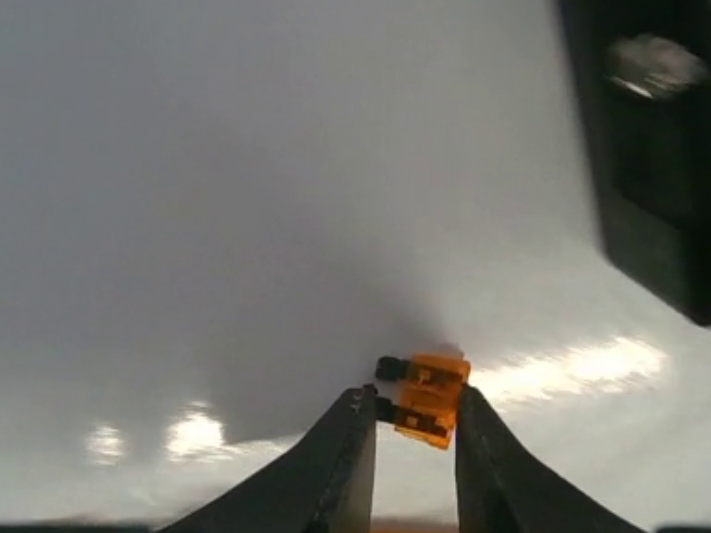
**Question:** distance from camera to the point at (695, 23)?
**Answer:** About 11.3 cm from the camera.

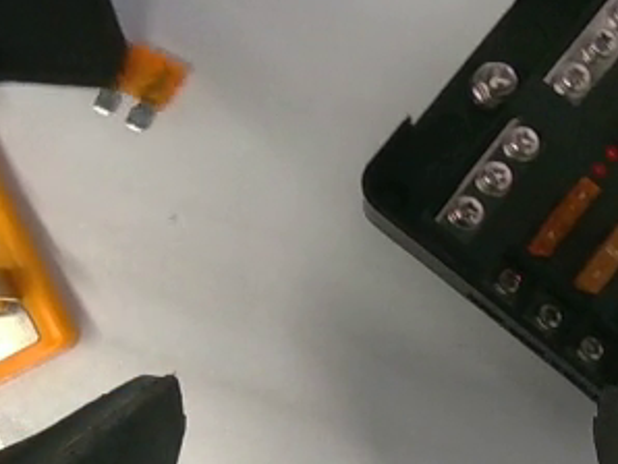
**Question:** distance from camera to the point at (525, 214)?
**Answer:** About 17.7 cm from the camera.

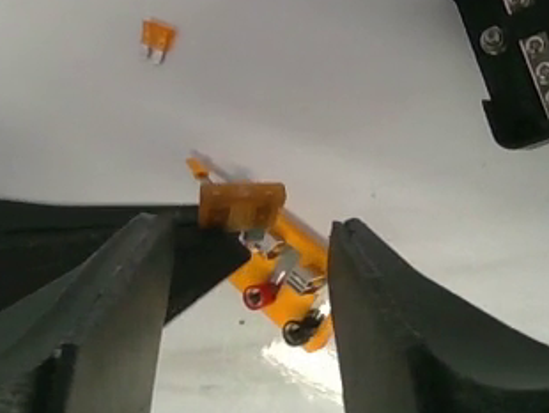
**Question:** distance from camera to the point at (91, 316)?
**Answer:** About 9.0 cm from the camera.

